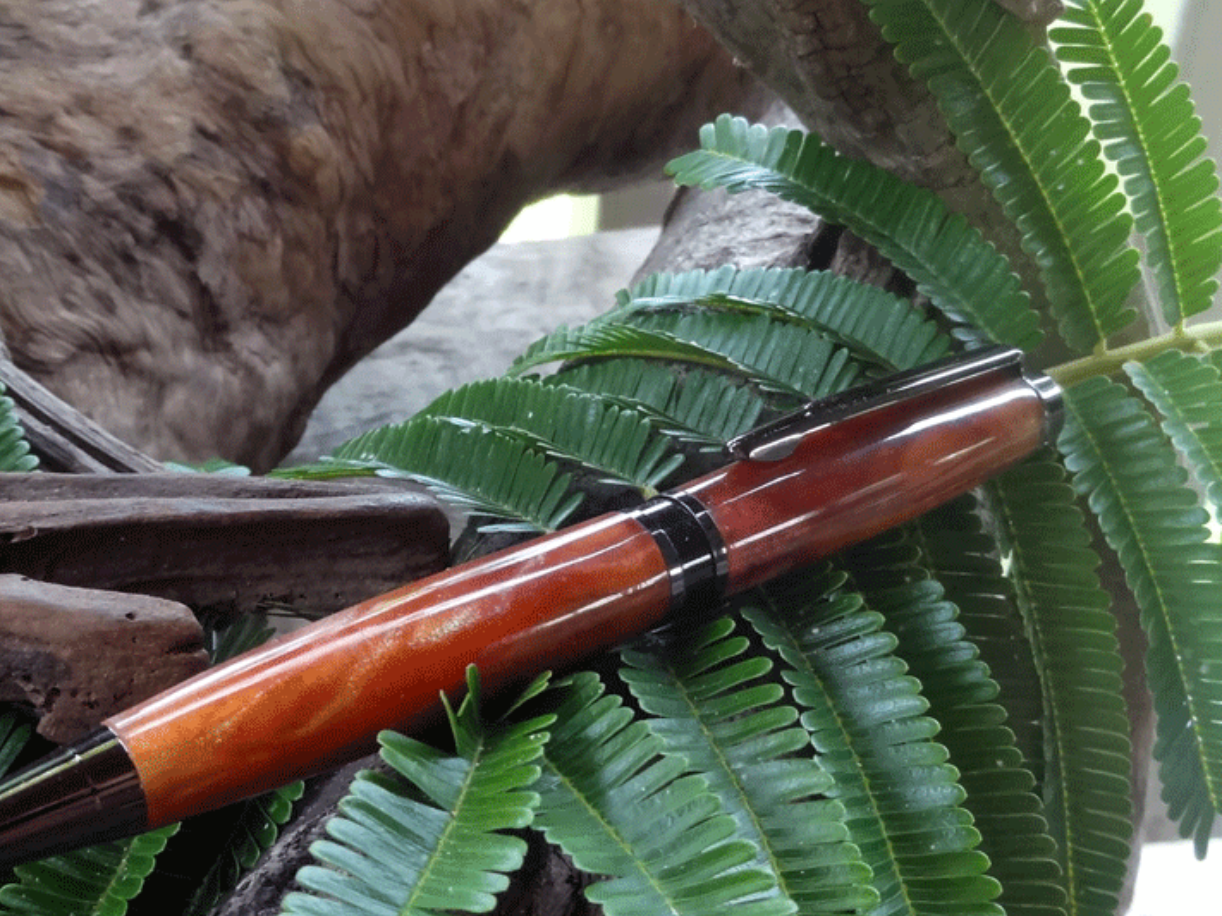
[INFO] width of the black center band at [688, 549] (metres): 0.006
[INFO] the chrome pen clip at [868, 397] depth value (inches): 8.3
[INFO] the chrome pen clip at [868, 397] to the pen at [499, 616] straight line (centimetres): 5.6
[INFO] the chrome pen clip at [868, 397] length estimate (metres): 0.035
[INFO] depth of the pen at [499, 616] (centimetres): 18.3
